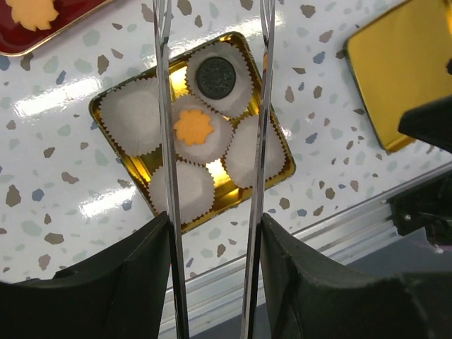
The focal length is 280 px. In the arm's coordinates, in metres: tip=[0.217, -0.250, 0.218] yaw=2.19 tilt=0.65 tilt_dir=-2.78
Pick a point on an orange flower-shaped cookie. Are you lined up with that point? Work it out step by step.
Orange flower-shaped cookie: at (193, 127)
Spot straight below the gripper: (191, 159)
Gap right in the picture ≈ 0.003 m
Gap up in the picture ≈ 0.036 m
Picture right, in the arm's axes = (cos(yaw), sin(yaw)) = (cos(2.19), sin(2.19)) = (-0.580, 0.814)
Picture up, in the arm's axes = (-sin(yaw), cos(yaw)) = (-0.814, -0.580)
Move = gap right × picture right + gap up × picture up = 0.003 × (-0.580, 0.814) + 0.036 × (-0.814, -0.580) = (-0.031, -0.018) m
Goal = tip + move = (0.217, -0.250) + (-0.031, -0.018) = (0.186, -0.268) m
Length of the move = √((-0.031)² + (-0.018)²) = 0.036 m
Lined up (within 0.02 m)? 0.036 ≥ 0.02, so no
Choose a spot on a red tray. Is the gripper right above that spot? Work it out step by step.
Red tray: at (18, 40)
Spot straight below the gripper: (191, 159)
Gap right in the picture ≈ -0.170 m
Gap up in the picture ≈ 0.123 m
Picture right, in the arm's axes = (cos(yaw), sin(yaw)) = (cos(2.19), sin(2.19)) = (-0.580, 0.814)
Picture up, in the arm's axes = (-sin(yaw), cos(yaw)) = (-0.814, -0.580)
Move = gap right × picture right + gap up × picture up = -0.170 × (-0.580, 0.814) + 0.123 × (-0.814, -0.580) = (-0.002, -0.210) m
Goal = tip + move = (0.217, -0.250) + (-0.002, -0.210) = (0.215, -0.460) m
Length of the move = √((-0.002)² + (-0.210)²) = 0.210 m
Lined up (within 0.02 m)? 0.210 ≥ 0.02, so no
